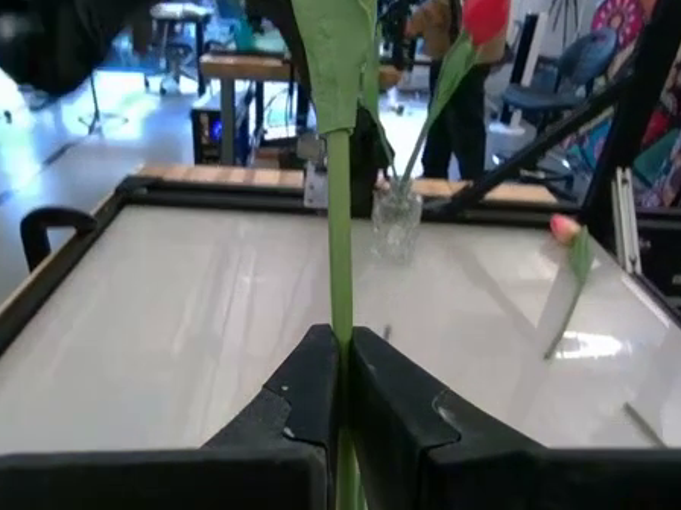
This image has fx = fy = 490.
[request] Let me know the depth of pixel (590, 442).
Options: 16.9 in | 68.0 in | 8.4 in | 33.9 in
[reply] 16.9 in
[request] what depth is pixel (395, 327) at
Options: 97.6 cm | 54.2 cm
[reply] 54.2 cm
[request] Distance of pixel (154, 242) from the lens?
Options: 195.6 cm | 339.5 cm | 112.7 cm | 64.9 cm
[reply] 64.9 cm
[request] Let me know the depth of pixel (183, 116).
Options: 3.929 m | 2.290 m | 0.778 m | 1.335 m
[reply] 3.929 m
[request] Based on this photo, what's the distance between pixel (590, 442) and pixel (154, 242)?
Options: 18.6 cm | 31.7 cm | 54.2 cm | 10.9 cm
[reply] 54.2 cm
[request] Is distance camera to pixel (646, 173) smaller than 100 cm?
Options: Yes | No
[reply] No
